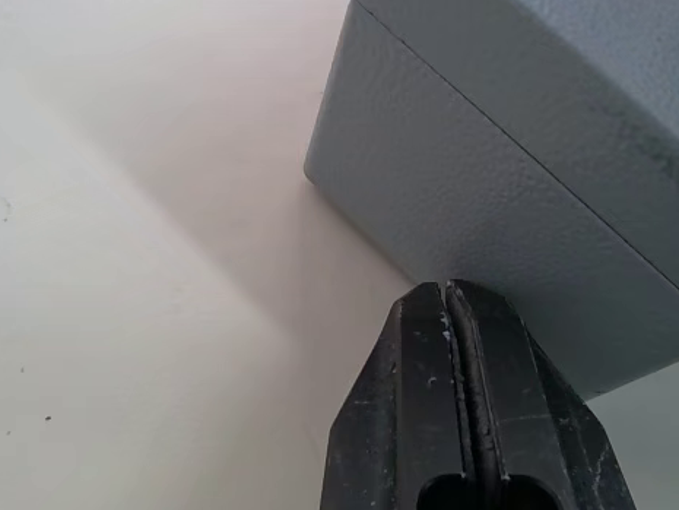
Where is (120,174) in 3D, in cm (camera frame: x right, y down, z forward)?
(-4.1, -1.5, 11.2)

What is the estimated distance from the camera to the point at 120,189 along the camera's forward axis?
111mm

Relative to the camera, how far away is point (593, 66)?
0.198 feet

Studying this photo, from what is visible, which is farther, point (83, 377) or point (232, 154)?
point (232, 154)

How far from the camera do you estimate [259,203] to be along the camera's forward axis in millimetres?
115

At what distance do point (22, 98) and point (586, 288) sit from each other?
4.31 inches

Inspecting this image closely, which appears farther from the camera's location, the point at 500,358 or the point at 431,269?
the point at 431,269

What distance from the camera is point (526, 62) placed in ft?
0.213

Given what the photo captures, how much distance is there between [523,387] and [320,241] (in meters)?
0.058

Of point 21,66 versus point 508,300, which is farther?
point 21,66

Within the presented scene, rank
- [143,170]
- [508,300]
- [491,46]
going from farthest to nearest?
[143,170] → [508,300] → [491,46]

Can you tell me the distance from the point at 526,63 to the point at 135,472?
0.080 meters

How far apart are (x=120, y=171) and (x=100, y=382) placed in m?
0.041

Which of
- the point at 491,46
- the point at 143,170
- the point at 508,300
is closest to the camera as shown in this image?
the point at 491,46

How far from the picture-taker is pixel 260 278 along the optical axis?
108mm

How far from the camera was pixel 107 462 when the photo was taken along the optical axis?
9.0 centimetres

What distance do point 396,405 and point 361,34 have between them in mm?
49

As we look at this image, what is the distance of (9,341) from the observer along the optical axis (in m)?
0.096

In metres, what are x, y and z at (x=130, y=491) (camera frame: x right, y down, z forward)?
(-0.031, 0.035, 0.088)

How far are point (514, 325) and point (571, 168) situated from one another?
2.3 cm

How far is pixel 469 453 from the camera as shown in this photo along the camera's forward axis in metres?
0.059

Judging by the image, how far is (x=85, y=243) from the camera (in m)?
0.105

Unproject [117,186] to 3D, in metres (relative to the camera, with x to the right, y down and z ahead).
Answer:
(-0.041, -0.013, 0.111)
